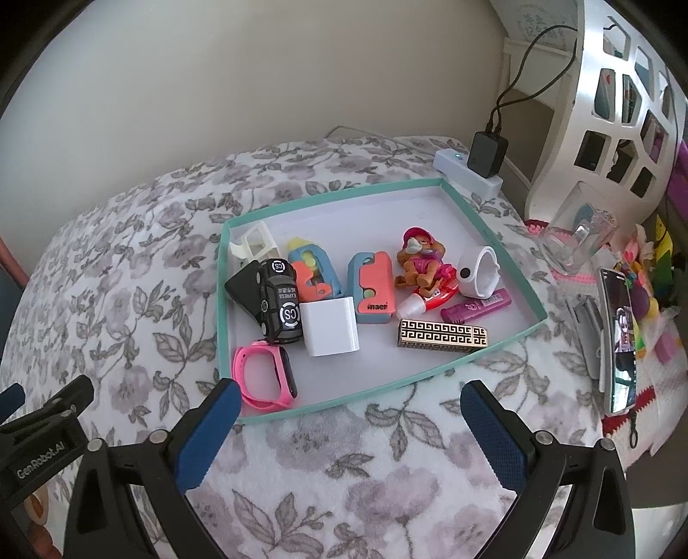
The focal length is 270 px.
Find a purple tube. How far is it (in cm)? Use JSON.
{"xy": [469, 309], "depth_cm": 22.7}
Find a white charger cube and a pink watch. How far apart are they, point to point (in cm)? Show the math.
White charger cube: pixel (328, 321), depth: about 19.8 cm
Pink watch: pixel (283, 369), depth: about 19.7 cm
Difference across the image: about 5.2 cm
Depth difference = 19.8 - 19.7 = 0.1 cm
Total distance = sqrt(difference across the image^2 + depth difference^2) = sqrt(5.2^2 + 0.1^2) = 5.2 cm
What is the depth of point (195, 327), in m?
0.246
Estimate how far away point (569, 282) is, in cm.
26.9
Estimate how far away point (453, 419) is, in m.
0.189
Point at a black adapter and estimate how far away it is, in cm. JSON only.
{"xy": [488, 150], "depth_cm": 28.9}
